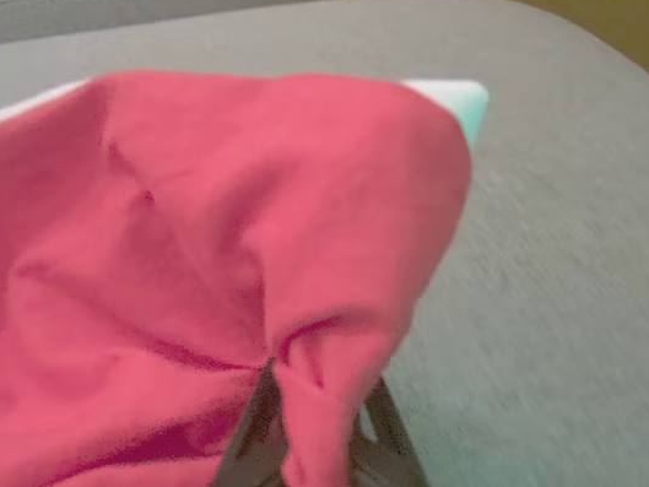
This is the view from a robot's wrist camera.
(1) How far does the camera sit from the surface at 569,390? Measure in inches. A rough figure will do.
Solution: 7 inches or so.
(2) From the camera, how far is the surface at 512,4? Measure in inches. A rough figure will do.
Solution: 15 inches from the camera.
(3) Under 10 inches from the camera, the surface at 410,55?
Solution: no
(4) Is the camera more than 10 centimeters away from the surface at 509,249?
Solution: yes
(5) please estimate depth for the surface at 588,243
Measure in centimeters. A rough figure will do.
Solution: 22 centimeters.
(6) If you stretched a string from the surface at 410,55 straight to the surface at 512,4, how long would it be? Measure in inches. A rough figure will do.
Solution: roughly 5 inches
